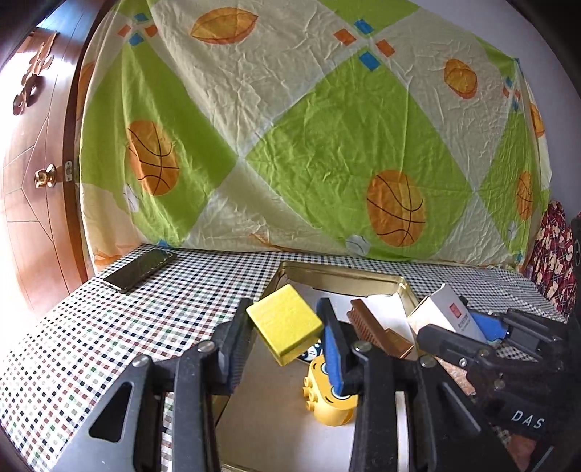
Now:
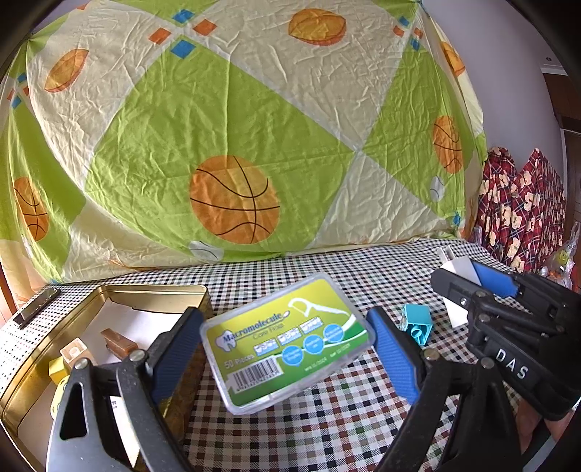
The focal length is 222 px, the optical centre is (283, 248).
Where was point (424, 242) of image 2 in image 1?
[497, 270]
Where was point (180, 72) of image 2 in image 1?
[369, 83]
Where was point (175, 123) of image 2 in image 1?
[365, 129]
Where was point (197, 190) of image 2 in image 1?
[373, 193]
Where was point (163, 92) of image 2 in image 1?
[354, 95]
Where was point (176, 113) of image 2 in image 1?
[367, 120]
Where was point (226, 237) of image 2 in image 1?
[384, 238]
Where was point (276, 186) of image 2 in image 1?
[426, 206]
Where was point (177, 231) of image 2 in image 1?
[345, 223]
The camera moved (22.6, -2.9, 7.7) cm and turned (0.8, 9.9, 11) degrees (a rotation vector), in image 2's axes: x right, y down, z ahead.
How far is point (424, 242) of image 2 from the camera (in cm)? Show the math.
Match in image 1: (497, 270)
Lens distortion: too large to triangulate
Estimated depth ≈ 46.3 cm
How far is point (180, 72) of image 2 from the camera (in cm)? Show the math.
Match in image 1: (369, 83)
Lens distortion: too large to triangulate
Estimated depth ≈ 26.3 cm
